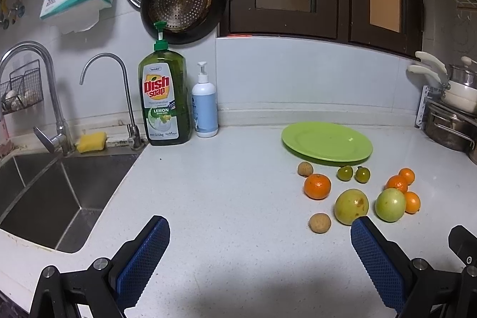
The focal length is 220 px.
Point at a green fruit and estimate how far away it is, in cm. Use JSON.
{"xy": [390, 203], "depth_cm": 26.8}
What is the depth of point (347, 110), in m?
0.640
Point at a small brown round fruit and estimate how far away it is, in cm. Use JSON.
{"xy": [319, 222], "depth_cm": 26.4}
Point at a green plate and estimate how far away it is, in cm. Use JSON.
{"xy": [321, 140], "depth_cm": 52.5}
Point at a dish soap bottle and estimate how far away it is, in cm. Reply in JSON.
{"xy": [164, 96], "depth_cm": 44.1}
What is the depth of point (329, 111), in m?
0.630
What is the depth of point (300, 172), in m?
0.389
